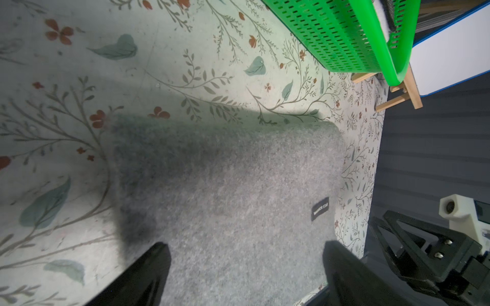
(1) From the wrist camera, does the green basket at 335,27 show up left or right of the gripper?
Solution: right
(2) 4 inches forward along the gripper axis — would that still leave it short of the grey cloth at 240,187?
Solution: No.
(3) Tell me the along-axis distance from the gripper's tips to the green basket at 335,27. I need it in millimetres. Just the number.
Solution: 154
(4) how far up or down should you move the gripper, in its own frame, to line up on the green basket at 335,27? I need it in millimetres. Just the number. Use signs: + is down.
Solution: -116
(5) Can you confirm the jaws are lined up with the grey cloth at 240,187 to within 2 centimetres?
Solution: Yes.
